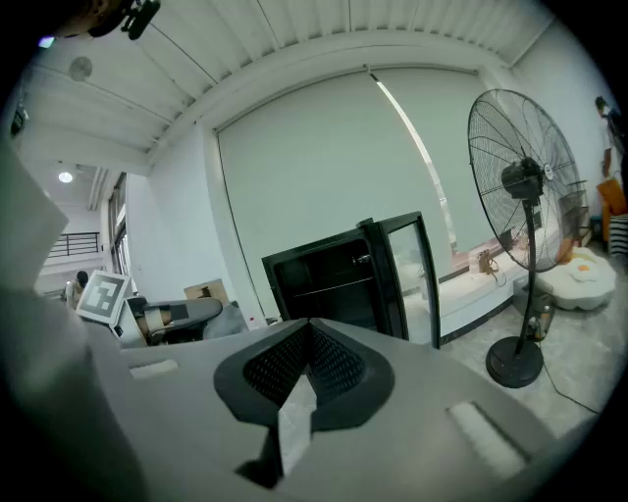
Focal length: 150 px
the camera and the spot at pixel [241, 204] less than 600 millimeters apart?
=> no
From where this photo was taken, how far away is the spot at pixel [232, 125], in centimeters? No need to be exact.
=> 110
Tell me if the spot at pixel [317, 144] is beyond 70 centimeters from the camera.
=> yes
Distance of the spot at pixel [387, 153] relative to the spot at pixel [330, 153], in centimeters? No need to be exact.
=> 42
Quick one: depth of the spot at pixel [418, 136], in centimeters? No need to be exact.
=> 84
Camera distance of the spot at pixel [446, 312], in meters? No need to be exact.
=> 0.75
